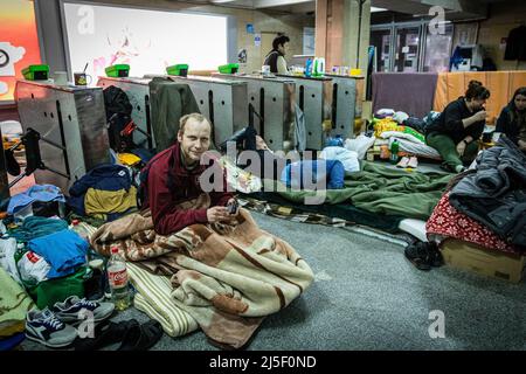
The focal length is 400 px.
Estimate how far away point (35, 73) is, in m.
3.473
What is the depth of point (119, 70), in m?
4.230
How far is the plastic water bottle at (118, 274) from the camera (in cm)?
185.2
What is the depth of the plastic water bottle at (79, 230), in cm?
259.2
